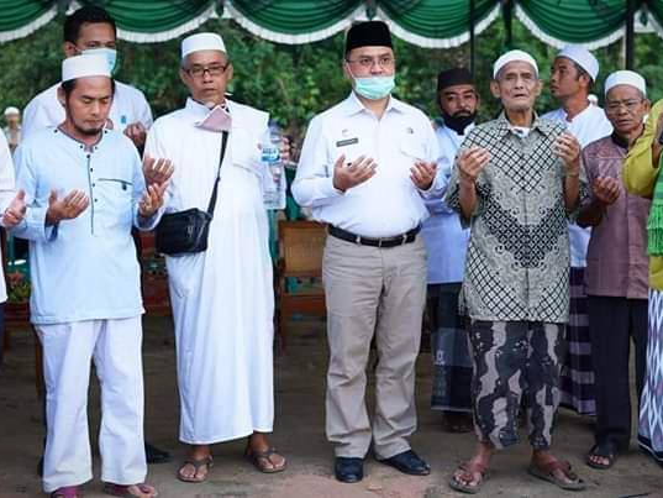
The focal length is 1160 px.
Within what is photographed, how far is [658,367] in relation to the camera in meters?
4.58

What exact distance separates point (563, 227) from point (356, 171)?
3.02ft

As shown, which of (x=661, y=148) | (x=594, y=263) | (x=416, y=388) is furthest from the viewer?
(x=416, y=388)

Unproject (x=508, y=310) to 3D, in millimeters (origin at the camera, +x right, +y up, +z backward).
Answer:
(725, -253, -4759)

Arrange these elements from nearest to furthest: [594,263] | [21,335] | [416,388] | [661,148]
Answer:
[661,148] → [594,263] → [416,388] → [21,335]

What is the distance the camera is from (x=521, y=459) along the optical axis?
5.36 m

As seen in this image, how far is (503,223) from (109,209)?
5.24 feet

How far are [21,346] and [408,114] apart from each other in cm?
452

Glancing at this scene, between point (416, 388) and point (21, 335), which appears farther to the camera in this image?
point (21, 335)

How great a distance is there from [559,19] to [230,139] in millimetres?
5825

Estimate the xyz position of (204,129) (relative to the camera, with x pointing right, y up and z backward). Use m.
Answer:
(-0.54, 0.51, -4.97)

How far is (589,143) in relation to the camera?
5.34m

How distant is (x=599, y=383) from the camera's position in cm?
531

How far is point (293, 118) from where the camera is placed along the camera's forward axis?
16.2 metres

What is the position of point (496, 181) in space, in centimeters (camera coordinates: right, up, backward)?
(68, 28, -478)

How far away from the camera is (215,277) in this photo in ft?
16.3

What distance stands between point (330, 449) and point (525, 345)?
1229 mm

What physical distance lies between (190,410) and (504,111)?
1.86m

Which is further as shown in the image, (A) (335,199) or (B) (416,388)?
(B) (416,388)

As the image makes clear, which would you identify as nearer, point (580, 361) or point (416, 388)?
point (580, 361)

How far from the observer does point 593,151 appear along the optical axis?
5243mm

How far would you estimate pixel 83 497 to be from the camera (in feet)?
15.8

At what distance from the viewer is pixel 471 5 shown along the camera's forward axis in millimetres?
9670
